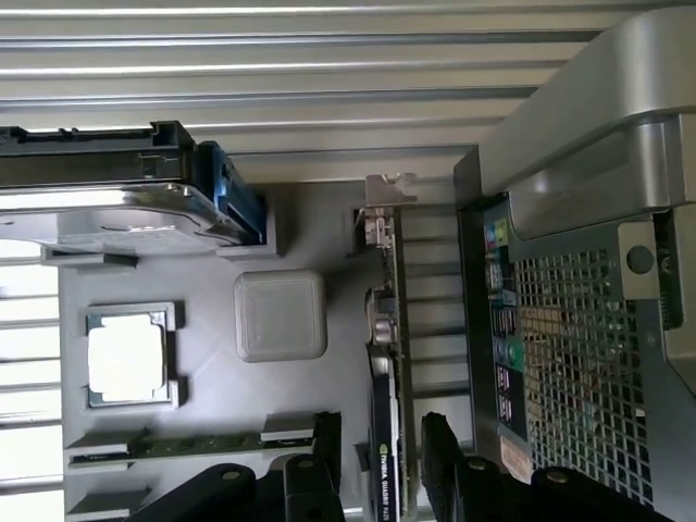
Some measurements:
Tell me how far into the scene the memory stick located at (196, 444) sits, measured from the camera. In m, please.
0.256
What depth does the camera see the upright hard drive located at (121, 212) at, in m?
0.141
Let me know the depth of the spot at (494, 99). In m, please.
0.294
